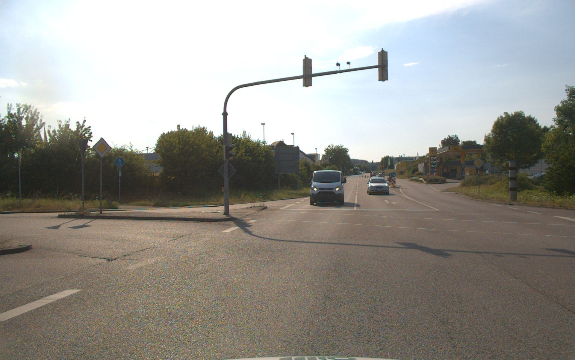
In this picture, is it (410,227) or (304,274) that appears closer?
(304,274)

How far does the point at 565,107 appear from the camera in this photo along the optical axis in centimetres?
4702

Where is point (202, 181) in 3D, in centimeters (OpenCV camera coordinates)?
(-741, 32, 3990)

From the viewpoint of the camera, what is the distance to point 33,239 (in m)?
12.6

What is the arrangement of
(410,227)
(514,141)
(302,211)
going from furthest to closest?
1. (514,141)
2. (302,211)
3. (410,227)

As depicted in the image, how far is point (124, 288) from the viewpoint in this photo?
270 inches

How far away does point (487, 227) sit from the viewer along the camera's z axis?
49.8 feet

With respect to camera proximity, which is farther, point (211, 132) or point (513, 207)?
point (211, 132)

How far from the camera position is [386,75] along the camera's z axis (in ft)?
64.1

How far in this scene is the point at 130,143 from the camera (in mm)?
40264

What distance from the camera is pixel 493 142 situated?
2189 inches

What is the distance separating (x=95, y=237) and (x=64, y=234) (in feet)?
4.45

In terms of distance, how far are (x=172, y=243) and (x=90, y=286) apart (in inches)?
188

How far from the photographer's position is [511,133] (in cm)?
5528

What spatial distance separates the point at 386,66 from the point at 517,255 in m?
11.1

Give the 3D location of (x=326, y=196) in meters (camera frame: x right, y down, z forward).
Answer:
(1.94, 1.04, 27.18)

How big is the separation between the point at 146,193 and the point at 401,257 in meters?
30.0

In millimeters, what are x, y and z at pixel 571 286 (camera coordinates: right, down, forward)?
(4009, 1494, 6933)

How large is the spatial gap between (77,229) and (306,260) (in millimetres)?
9267

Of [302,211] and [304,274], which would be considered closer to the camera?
[304,274]

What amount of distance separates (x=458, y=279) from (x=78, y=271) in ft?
20.6

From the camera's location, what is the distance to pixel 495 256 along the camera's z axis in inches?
383

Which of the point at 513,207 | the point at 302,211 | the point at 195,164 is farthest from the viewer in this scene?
the point at 195,164
